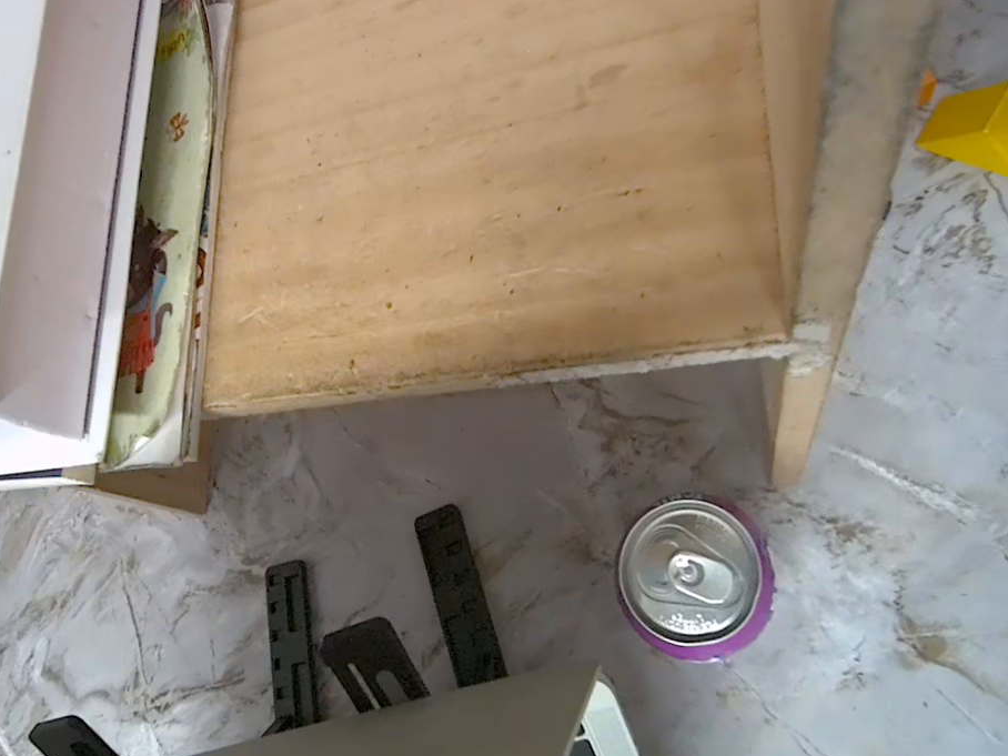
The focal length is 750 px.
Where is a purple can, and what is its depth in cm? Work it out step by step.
Location: (692, 570)
Endpoints: (617, 578), (774, 578)
Size in pixels = 774 - 617 = 157 px
Actual size ≈ 5.9 cm
Depth = focal length * actual size / size in pixels = 750 * 5.9 / 157 = 28.2 cm
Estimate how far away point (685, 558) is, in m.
0.298
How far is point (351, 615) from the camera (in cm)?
47.3
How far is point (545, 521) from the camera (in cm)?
44.1
